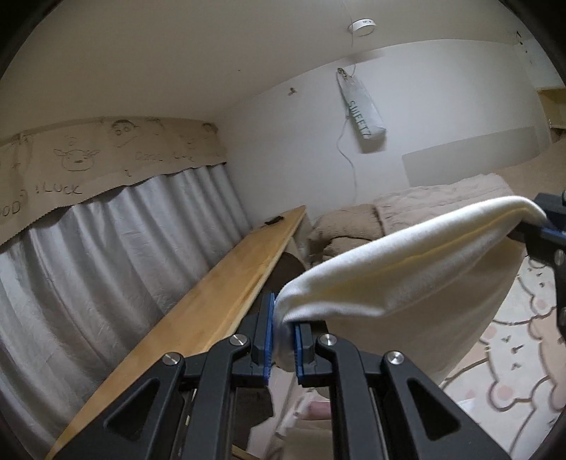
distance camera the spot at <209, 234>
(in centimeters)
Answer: 88
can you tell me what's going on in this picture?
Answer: a black gripper is holding up a piece of cream cloth in a bedroom, with a bed behind it and a long wooden surface and grey curtain to the left.
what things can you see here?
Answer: cream cloth, bed, pillows, wooden surface, grey curtain, black gripper parts
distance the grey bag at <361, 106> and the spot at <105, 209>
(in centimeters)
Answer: 106
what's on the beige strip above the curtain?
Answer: it has simple dark line drawings that look like cartoon faces, along with some lettering.
